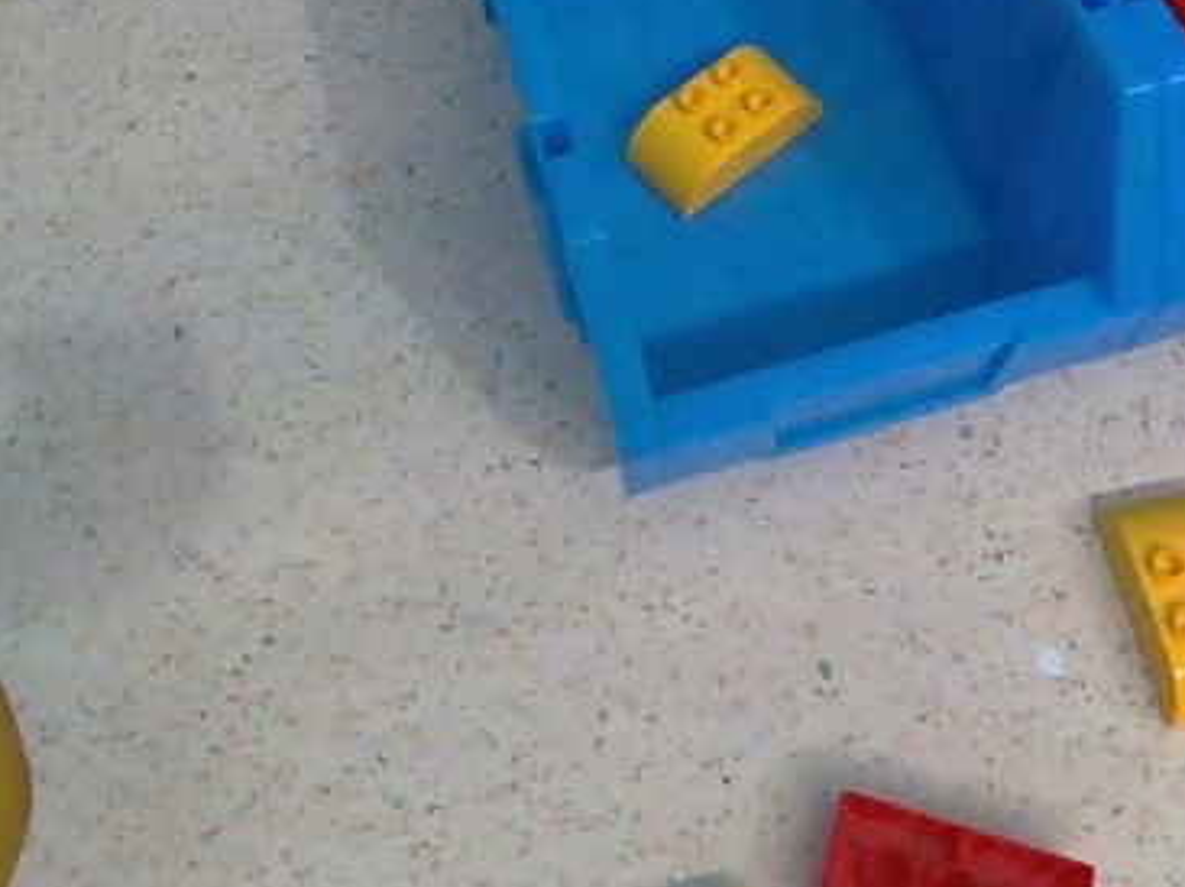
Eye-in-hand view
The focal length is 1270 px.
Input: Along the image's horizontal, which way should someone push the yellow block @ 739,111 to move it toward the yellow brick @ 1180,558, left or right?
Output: right
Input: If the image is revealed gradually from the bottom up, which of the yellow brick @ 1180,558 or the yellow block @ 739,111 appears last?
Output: the yellow block
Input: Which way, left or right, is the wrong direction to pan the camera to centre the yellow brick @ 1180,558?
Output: left
